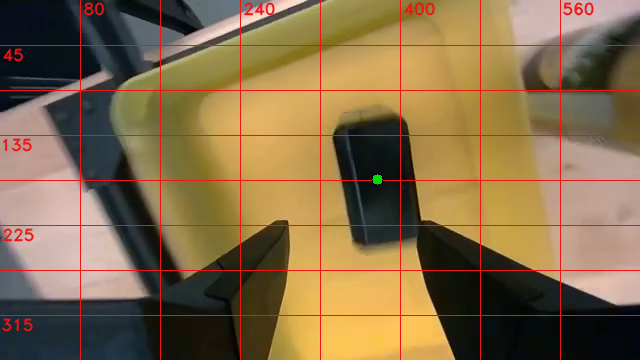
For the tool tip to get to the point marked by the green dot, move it 1.3 cm right, 1.0 cm up and 3.2 cm forward.
